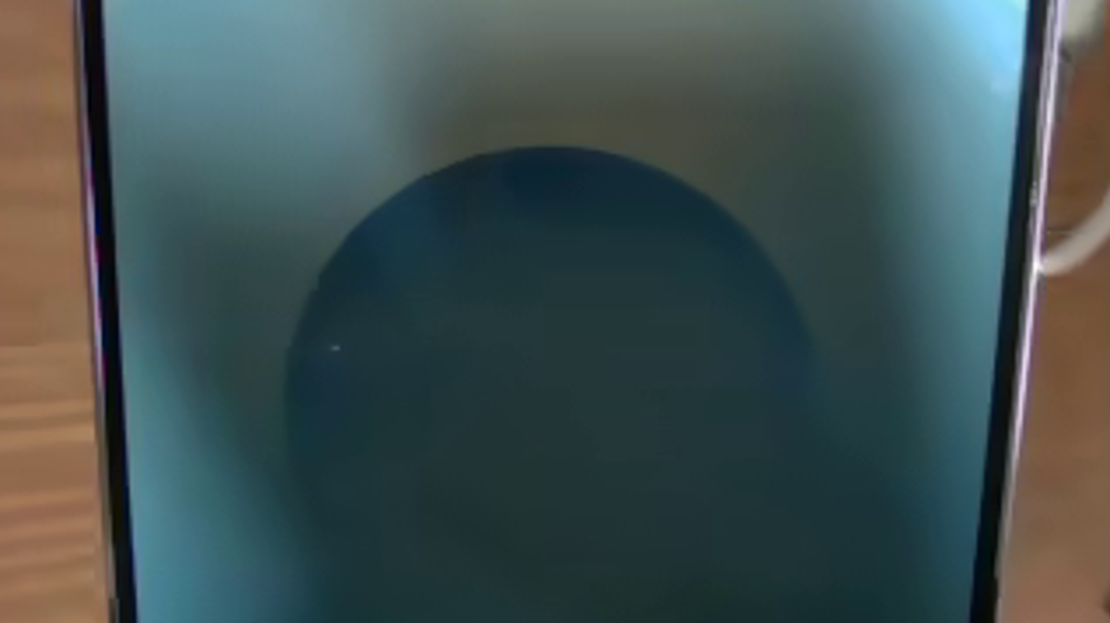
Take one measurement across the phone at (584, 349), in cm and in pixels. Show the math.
Real span ~ 6.9 cm
Endpoints: (99, 349), (1020, 349)
Apparent span = 1020 - 99 = 921 px
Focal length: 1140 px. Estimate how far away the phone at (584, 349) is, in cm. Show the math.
Depth = focal length * real span / apparent span = 1140 * 6.9 / 921 = 8.5 cm
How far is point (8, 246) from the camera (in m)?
0.272
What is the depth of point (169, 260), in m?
0.084
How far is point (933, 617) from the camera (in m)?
0.089
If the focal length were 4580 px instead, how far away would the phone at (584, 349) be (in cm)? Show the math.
Depth = focal length * real span / apparent span = 4580 * 6.9 / 921 = 34.3 cm
